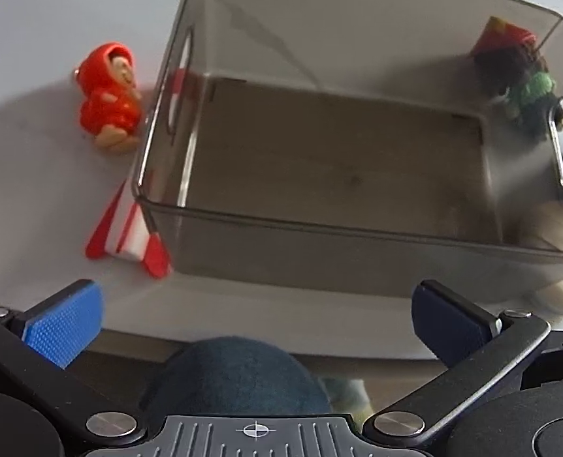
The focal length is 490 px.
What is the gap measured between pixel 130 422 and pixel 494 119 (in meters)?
0.464

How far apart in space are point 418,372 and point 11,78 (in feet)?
1.480

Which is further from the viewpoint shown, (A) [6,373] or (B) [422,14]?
(B) [422,14]

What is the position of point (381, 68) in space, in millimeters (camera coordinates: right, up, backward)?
(91, 142, -417)

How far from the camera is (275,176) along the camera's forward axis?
408mm

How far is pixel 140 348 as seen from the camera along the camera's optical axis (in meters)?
0.350

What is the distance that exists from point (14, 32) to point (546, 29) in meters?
0.511

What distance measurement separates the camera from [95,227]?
0.365 metres

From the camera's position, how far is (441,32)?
0.369 meters

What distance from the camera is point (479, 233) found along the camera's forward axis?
41.7 cm

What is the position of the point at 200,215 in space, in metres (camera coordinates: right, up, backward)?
(-0.040, 0.006, -0.240)

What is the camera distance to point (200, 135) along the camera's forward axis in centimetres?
41.2

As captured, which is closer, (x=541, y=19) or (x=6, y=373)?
(x=6, y=373)

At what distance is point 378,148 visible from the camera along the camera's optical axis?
433 millimetres

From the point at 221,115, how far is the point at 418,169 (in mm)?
184

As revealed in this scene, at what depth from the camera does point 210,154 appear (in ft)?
1.333

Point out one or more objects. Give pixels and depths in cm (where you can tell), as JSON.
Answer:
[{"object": "smoky clear plastic bin", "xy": [385, 237]}, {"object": "white marble table", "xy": [6, 9], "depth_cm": 43.5}, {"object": "crocheted doll", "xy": [525, 87], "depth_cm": 38.8}, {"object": "red hooded figurine", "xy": [108, 97], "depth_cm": 36.4}, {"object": "red-and-white toy rocket", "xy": [127, 234], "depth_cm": 33.8}]

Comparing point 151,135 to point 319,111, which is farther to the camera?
point 319,111
